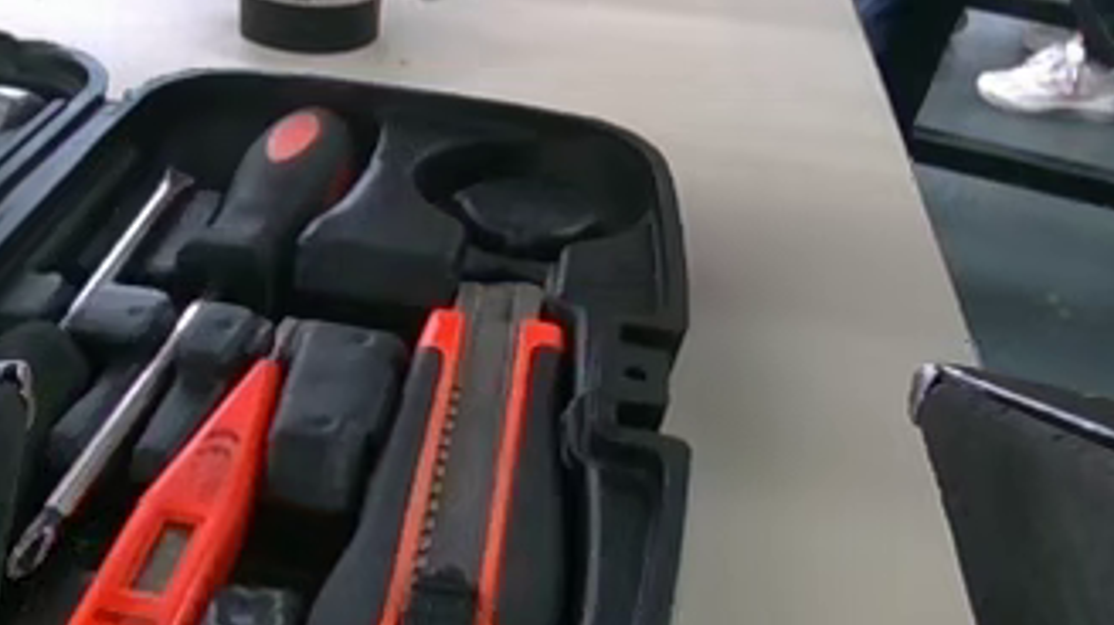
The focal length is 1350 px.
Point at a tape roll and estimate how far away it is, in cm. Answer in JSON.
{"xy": [314, 5], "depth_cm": 46.3}
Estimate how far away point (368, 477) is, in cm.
23.7
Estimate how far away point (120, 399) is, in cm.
24.9
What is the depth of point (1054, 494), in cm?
8.4
